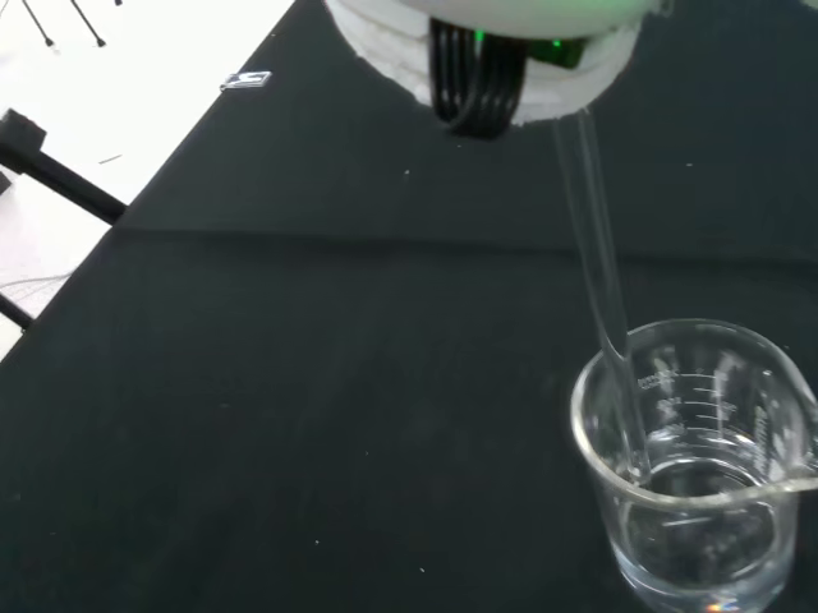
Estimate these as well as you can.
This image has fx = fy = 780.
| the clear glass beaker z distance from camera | 27.7 cm |
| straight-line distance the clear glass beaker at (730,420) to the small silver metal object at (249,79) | 52.6 cm |
